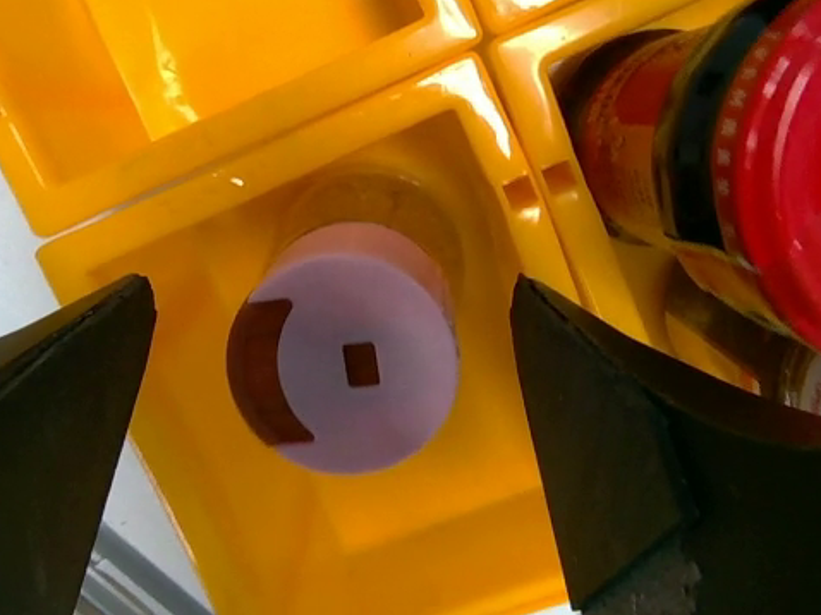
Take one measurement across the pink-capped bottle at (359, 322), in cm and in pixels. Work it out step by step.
Real size ≈ 4.1 cm
Edges: (234, 322), (452, 322)
Apparent size = 452 - 234 = 218 px
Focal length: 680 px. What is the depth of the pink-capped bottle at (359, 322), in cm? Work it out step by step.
Distance = focal length * real size / apparent size = 680 * 4.1 / 218 = 12.8 cm
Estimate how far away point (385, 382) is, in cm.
12.6
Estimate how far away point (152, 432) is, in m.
0.173
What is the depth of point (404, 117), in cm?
15.5
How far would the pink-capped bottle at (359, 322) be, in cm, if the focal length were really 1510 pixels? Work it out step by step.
Distance = focal length * real size / apparent size = 1510 * 4.1 / 218 = 28.4 cm
